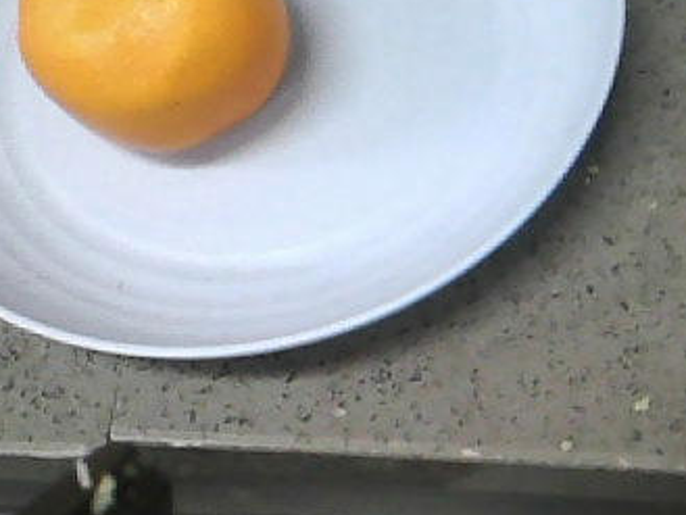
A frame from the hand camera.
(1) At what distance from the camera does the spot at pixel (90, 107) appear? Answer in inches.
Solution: The camera is 11.1 inches from the spot at pixel (90, 107).
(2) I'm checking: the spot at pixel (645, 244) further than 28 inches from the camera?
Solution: No
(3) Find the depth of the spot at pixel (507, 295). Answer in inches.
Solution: The spot at pixel (507, 295) sits about 11.2 inches away.
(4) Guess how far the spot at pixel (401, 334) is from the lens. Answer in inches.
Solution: 11.2 inches, roughly.
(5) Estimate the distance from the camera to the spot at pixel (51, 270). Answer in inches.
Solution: Somewhere near 11.7 inches.
